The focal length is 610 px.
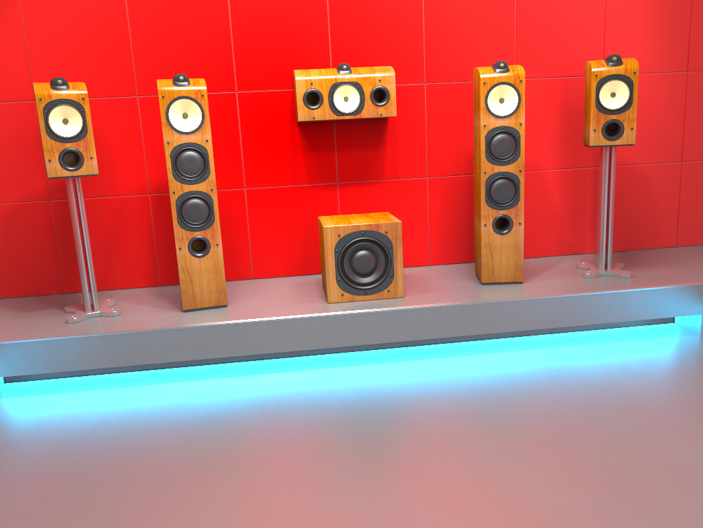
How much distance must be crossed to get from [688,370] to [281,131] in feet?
7.23

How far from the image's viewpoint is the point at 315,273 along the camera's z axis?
3.40 meters

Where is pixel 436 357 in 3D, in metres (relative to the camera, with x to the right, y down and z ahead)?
(0.39, 0.42, 2.77)

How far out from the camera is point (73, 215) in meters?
2.70

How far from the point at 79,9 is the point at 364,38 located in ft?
4.65

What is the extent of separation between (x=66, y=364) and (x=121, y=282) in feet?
2.65

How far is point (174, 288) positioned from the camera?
10.7 ft

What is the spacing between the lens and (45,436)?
2.20 m

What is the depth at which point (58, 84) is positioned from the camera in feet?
8.38

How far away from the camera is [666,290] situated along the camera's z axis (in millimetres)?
2801

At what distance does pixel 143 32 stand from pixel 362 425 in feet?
7.29

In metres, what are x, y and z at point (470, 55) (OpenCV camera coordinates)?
(0.64, -1.11, 3.26)

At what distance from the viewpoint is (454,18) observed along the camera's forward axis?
3207 mm

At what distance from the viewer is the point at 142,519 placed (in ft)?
5.53

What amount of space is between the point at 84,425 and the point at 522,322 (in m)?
1.86

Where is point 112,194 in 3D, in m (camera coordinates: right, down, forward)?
(-1.25, -0.36, 3.19)

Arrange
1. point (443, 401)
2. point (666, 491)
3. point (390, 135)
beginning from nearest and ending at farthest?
point (666, 491)
point (443, 401)
point (390, 135)

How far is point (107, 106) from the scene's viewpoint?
310cm

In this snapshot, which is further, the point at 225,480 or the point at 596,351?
the point at 596,351

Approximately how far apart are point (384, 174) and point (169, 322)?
4.58 ft

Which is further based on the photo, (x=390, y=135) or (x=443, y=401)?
(x=390, y=135)

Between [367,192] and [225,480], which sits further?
[367,192]

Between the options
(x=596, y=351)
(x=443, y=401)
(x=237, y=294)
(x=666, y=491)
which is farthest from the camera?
(x=237, y=294)
